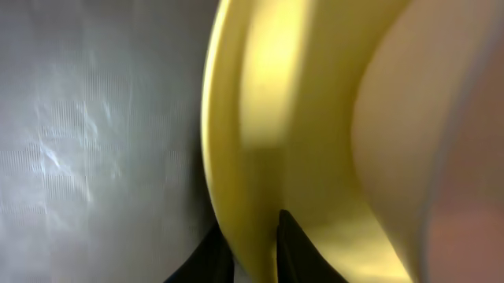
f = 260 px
**How far past the fingertips, in the pointing direction, is the pale pink bowl near [409, 118]? Reply in plain English.**
The forward distance from the fingertips along the gripper's axis to the pale pink bowl near [409, 118] is 0.012 metres.

**Need to align with the yellow plate near [276, 118]: what's my horizontal and vertical correction? Reply in plain English.**
The sideways and vertical offset from the gripper's axis to the yellow plate near [276, 118] is 0.009 metres right and 0.043 metres up.

**What left-right and up-down translation of the end effector aligns it with the pale pink bowl near [409, 118], leaving depth alone? Reply in plain English.**
Aligning the claw with the pale pink bowl near [409, 118] in the end effector's frame takes 0.056 metres right and 0.041 metres up.

**Along the line the hand is pointing, how far ahead of the fingertips does the yellow plate near [276, 118] lie? Reply in plain English.**
To be level with the yellow plate near [276, 118], the gripper must still advance 0.007 metres.

